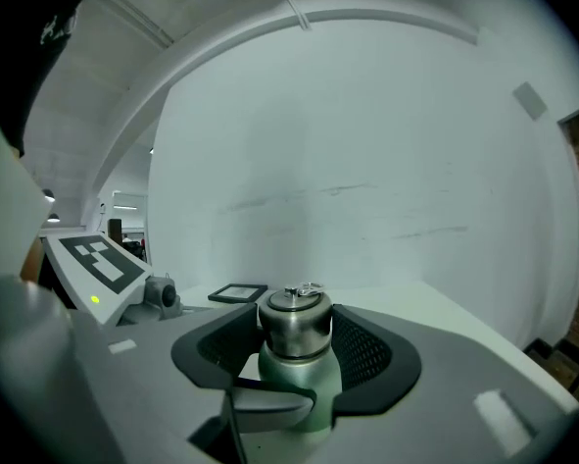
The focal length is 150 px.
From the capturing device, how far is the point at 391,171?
348 millimetres

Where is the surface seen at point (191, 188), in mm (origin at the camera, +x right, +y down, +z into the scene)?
(-410, -181, 549)

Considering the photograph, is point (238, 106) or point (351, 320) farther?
point (238, 106)

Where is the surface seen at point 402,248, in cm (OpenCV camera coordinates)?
(30.8, 4.5, 34.3)

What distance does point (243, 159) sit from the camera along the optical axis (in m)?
0.476

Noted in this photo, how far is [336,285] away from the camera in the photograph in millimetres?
398

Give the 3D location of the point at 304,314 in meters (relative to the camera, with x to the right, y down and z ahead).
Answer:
(0.008, 0.049, 0.081)

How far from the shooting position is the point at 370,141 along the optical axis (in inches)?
14.20

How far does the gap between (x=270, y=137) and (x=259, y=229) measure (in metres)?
0.305

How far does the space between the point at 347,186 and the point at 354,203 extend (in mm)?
50

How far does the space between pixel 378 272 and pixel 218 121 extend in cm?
80.9

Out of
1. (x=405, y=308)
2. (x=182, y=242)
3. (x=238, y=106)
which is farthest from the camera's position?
(x=182, y=242)

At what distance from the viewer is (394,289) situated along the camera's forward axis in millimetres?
320

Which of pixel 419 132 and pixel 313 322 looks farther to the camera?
pixel 419 132

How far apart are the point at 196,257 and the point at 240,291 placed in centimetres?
27.5

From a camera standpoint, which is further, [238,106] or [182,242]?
[182,242]

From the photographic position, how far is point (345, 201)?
1.270ft

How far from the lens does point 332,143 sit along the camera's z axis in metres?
0.392

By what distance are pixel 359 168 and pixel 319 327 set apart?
1.366 ft

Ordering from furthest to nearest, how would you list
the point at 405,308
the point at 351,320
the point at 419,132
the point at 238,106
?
1. the point at 238,106
2. the point at 419,132
3. the point at 405,308
4. the point at 351,320

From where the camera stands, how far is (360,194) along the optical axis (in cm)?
37.5

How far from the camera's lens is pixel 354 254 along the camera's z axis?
0.383 metres

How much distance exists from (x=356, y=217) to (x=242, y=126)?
514mm
